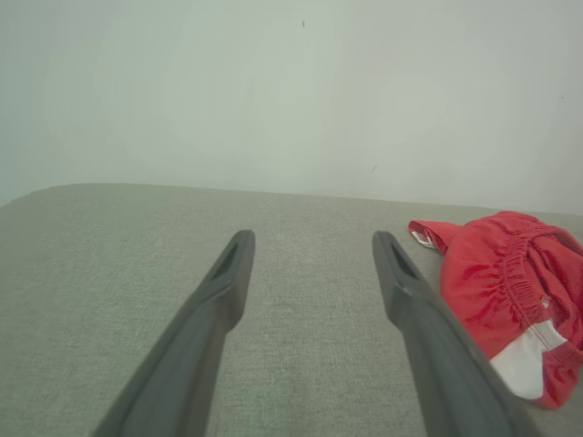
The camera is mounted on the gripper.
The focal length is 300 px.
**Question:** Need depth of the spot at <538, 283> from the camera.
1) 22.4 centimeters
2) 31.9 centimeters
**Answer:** 1

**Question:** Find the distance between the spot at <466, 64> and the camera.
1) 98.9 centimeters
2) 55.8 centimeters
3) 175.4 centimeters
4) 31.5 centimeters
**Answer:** 2

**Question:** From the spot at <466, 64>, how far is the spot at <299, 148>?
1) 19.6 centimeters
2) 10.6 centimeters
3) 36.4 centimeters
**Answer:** 3

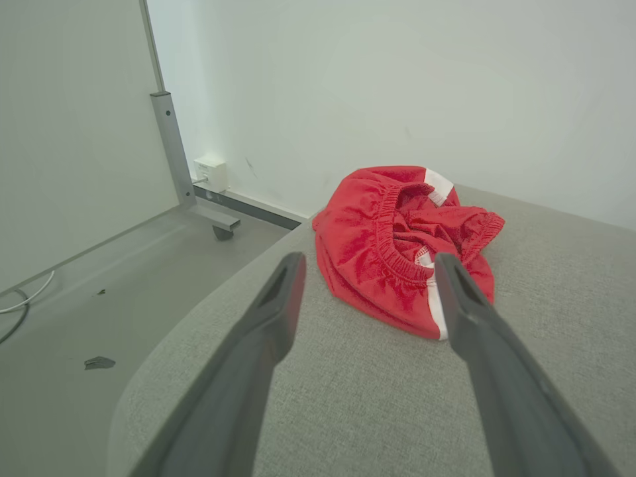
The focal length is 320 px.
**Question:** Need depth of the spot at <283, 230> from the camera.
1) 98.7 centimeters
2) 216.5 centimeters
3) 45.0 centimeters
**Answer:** 1

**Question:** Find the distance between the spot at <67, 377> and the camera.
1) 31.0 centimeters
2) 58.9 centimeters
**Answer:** 2

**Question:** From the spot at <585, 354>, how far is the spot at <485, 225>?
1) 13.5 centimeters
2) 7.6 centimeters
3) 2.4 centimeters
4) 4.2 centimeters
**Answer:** 1

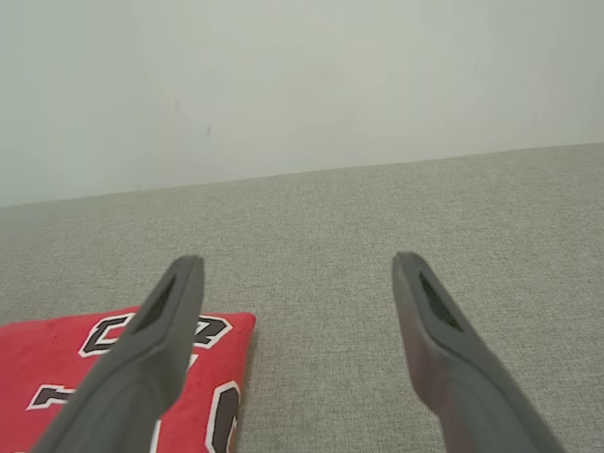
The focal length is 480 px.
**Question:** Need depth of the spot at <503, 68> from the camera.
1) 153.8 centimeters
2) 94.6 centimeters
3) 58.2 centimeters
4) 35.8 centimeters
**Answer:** 3

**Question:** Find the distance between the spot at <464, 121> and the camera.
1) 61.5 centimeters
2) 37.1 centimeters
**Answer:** 1

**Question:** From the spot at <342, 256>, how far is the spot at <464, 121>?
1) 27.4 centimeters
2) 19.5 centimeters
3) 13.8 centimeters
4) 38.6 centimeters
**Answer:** 4

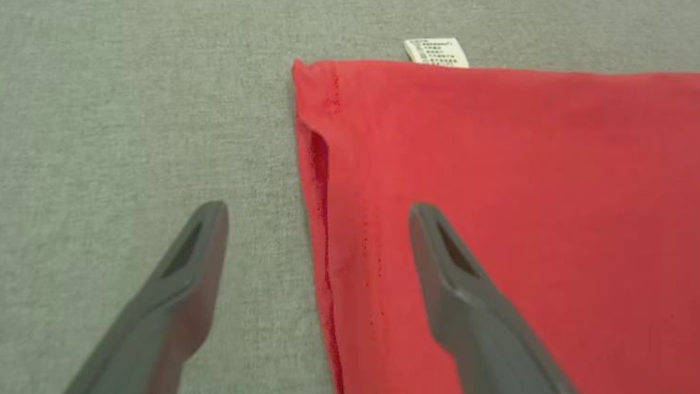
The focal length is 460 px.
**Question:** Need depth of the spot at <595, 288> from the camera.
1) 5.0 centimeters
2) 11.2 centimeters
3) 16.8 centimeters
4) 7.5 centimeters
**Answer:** 3

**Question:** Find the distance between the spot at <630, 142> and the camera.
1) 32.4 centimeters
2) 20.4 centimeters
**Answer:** 2

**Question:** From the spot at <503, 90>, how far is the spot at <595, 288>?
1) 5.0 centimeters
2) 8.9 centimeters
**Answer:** 2

